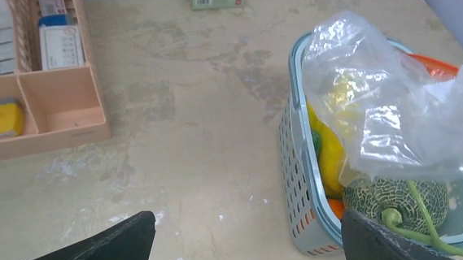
[INFO] sideways alignment to the basket @ (60, 101): Left by 282 mm.
[INFO] gripper approach offset of the basket @ (60, 101): 288 mm.
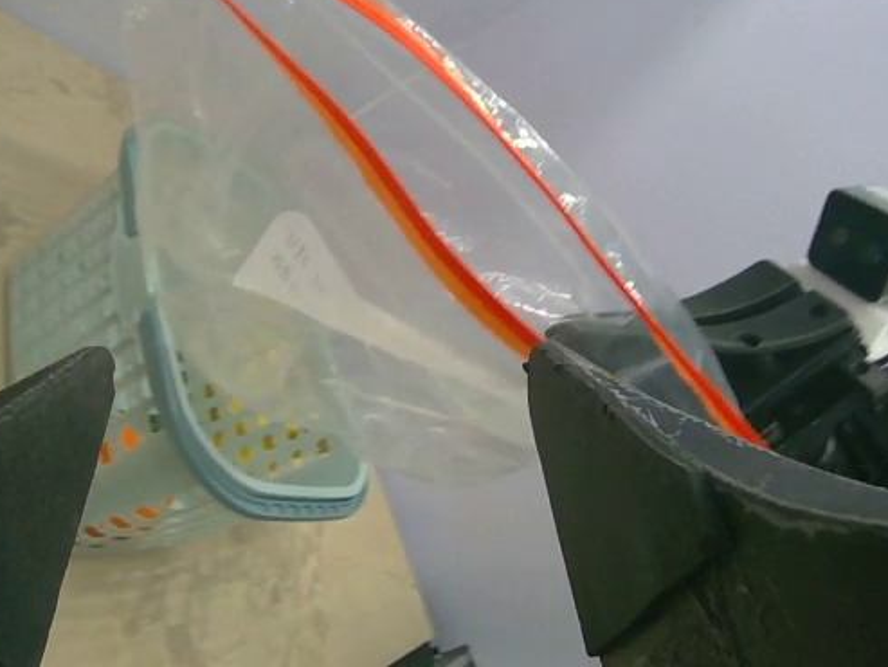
[INFO] sideways alignment to the basket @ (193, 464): Left by 76 mm.
[INFO] gripper approach offset of the basket: 78 mm.
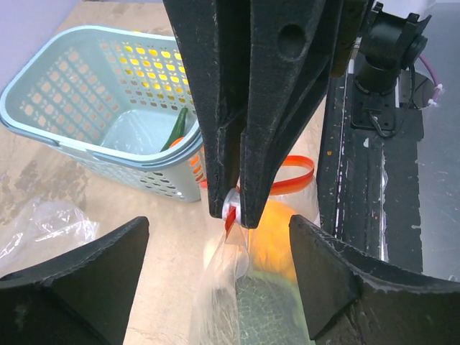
[INFO] sideways alignment to the basket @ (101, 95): Left by 224 mm.
[INFO] gripper approach offset of the basket: 358 mm.
